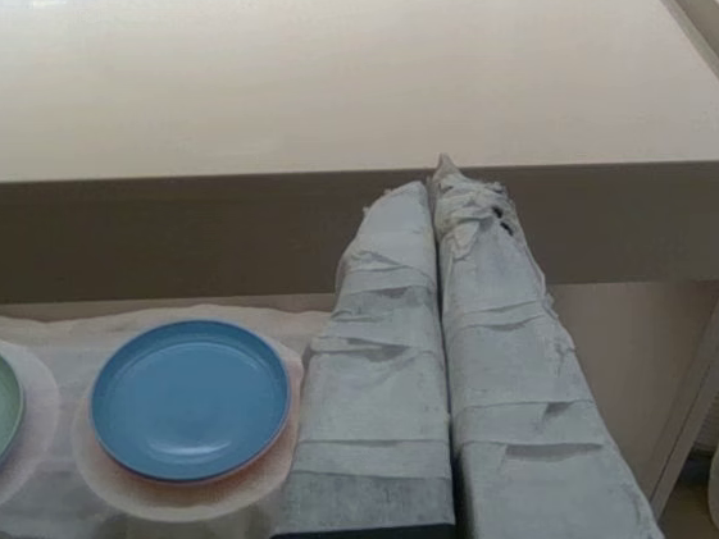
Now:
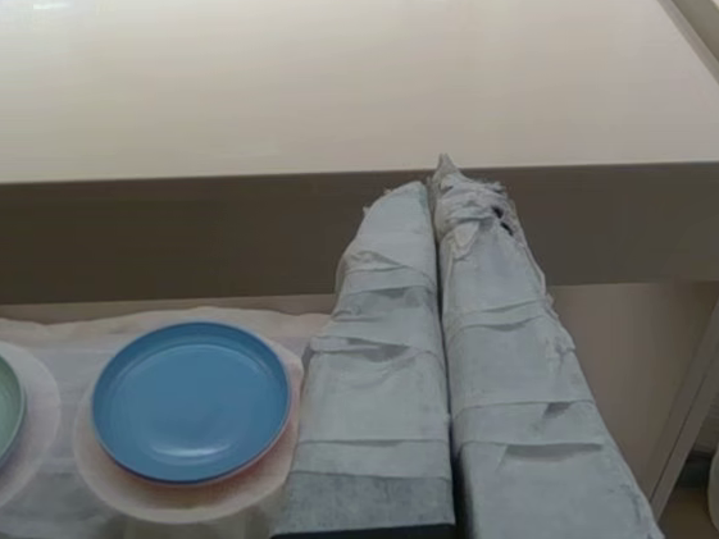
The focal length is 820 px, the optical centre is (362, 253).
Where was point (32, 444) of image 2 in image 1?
[31, 443]
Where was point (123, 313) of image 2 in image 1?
[122, 311]
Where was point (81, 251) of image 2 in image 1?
[79, 250]
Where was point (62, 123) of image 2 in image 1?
[60, 121]
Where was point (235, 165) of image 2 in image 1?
[234, 164]
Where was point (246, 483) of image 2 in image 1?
[246, 481]
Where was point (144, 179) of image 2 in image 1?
[142, 178]
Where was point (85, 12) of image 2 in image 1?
[83, 9]
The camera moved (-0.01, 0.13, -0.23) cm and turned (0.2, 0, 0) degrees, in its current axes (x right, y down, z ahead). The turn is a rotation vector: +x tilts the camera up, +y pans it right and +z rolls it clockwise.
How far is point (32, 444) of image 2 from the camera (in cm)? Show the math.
Same point in image 1: (31, 443)
Lens distortion: small
With the camera's turn undone = (31, 443) rotated by (-0.2, 0, 0) degrees = (31, 446)
Disparity in y = 446 − 444 = 2 px, too small to triangulate
Depth by eye ≈ 79.9 cm
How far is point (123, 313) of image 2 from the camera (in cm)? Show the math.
Same point in image 1: (122, 311)
Lens distortion: small
With the camera's turn undone = (122, 311) rotated by (-0.2, 0, 0) degrees = (122, 314)
Disparity in x = 122 − 123 = -1 px, too small to triangulate
Depth by eye ≈ 97.8 cm
